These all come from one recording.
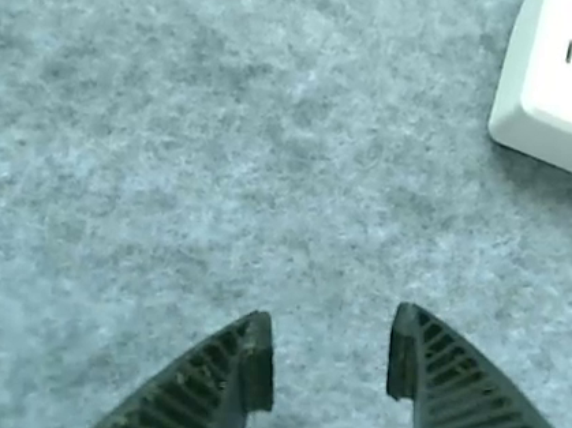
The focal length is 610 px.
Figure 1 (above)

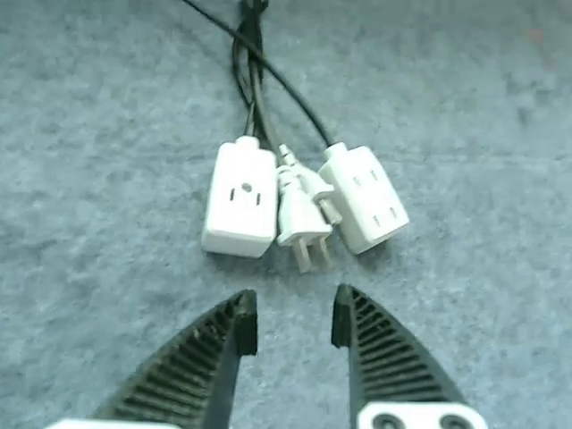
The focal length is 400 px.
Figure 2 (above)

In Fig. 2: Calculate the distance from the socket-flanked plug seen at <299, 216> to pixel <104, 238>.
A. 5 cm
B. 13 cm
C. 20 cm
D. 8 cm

D

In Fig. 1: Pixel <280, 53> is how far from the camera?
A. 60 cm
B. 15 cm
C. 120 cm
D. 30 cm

B

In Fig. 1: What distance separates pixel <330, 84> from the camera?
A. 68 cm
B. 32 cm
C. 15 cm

C

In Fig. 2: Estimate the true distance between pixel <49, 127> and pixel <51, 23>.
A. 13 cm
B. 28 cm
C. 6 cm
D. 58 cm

C

